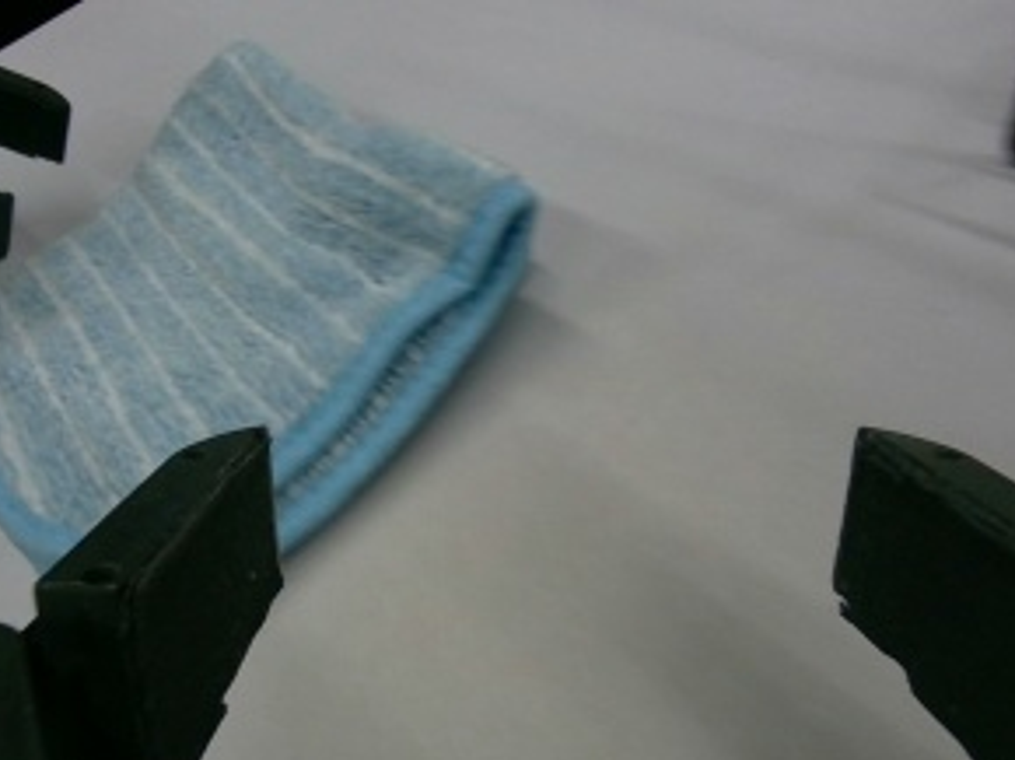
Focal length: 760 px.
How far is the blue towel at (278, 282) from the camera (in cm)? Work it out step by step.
Real size ≈ 15.8 cm
Edge pixels: (7, 527), (436, 141)
Apparent size = √((436 - 7)² + (527 - 141)²) = 577 px
Distance from the camera = focal length · real size / apparent size = 760 · 15.8 / 577 = 20.8 cm
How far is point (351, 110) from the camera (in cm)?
28.7
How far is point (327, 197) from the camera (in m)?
0.232
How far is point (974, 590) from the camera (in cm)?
7.5
